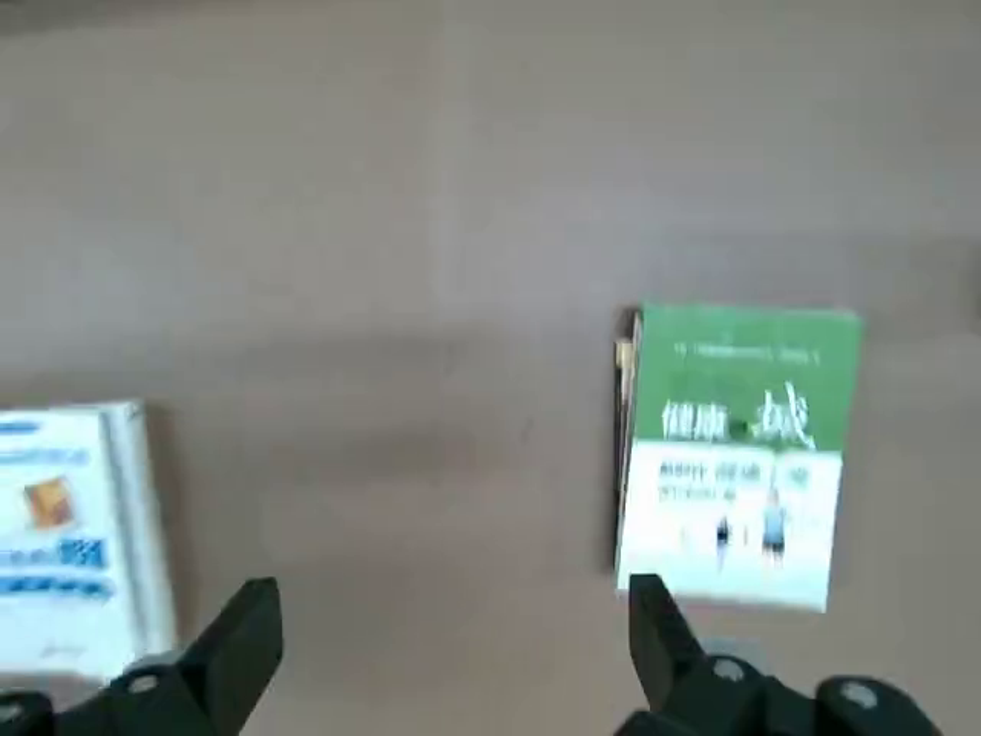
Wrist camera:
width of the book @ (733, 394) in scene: 18 centimetres
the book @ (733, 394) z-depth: 47 centimetres
